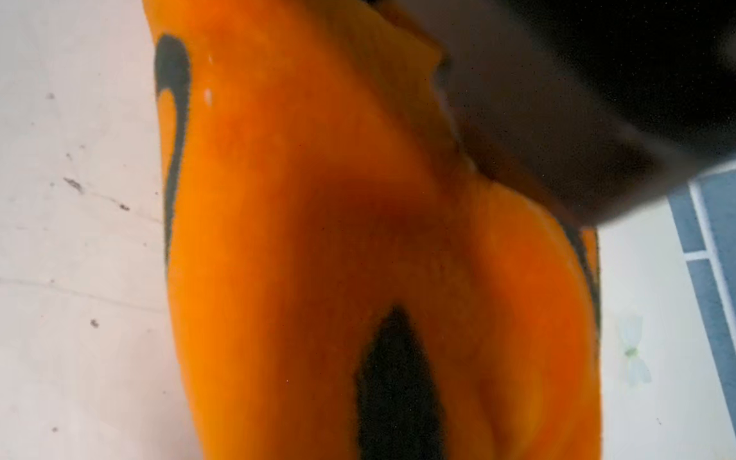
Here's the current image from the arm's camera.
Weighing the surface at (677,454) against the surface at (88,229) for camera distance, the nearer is the surface at (88,229).
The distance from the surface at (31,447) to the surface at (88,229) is 5.4 cm.
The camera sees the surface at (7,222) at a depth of 11.0 cm.
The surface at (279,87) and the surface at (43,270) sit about 8.9 cm from each other.
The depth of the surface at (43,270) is 11.3 cm.
